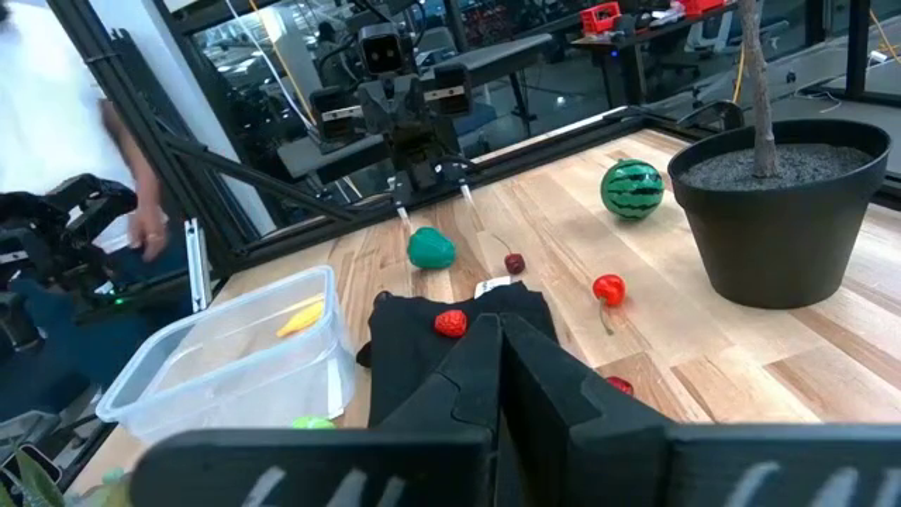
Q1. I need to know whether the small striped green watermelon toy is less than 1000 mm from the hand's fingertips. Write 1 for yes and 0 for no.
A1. 1

